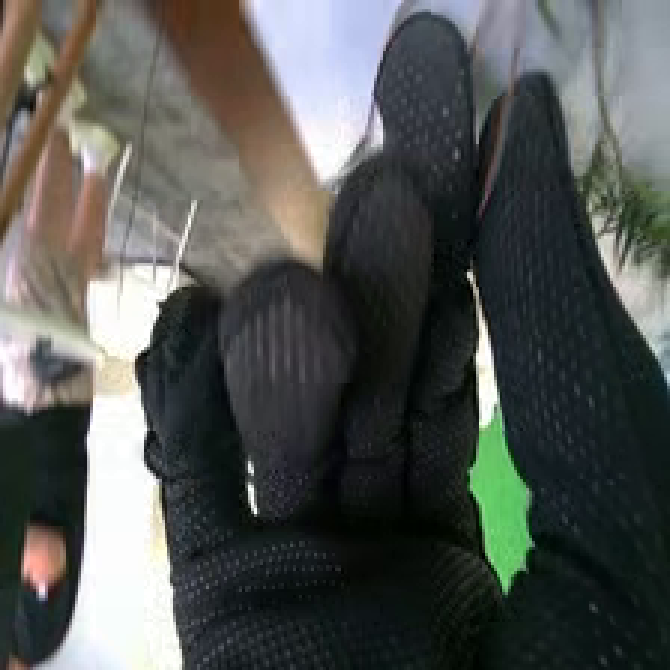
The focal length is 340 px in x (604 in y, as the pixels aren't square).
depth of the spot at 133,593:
267 centimeters
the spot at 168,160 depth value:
186 centimeters
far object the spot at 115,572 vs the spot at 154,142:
the spot at 115,572
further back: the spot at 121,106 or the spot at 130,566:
the spot at 130,566
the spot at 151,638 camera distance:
269 centimeters
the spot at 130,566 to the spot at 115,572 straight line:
12 centimeters
